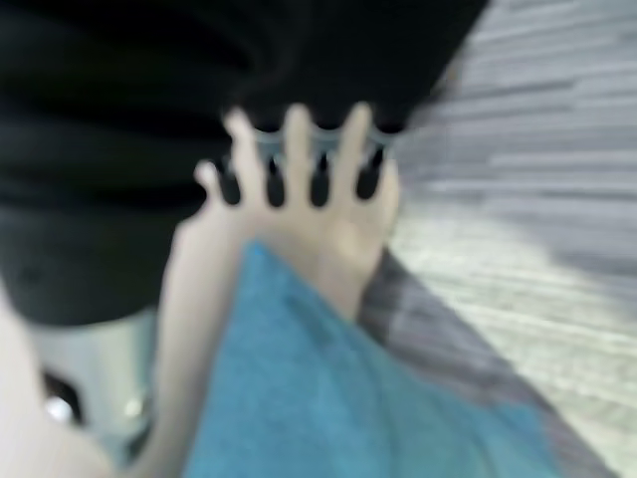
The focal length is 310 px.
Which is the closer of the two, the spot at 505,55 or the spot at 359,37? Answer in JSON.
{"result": "spot at 359,37"}
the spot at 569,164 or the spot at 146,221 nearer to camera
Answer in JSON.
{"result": "spot at 146,221"}
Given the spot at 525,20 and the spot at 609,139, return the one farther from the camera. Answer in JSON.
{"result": "spot at 525,20"}
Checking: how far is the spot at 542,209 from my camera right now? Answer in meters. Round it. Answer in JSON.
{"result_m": 0.47}
